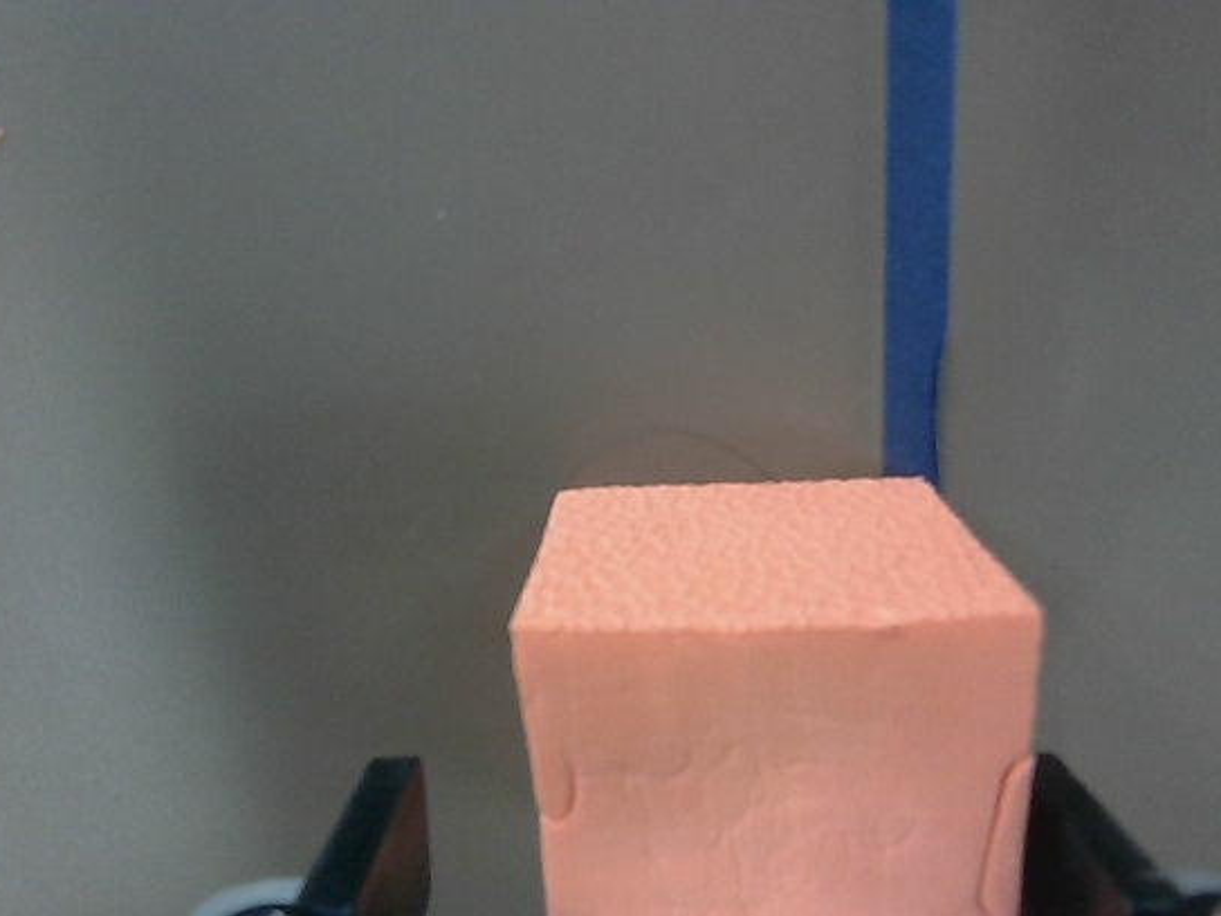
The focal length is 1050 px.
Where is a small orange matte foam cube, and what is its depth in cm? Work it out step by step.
Location: (779, 674)
Opposite edges: (535, 775), (1029, 775)
Span in pixels = 1029 - 535 = 494 px
True span ≈ 5.7 cm
Distance = focal length · true span / span in pixels = 1050 · 5.7 / 494 = 12.1 cm
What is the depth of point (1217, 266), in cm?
16.0
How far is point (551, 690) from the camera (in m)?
0.119
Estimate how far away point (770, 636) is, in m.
0.116
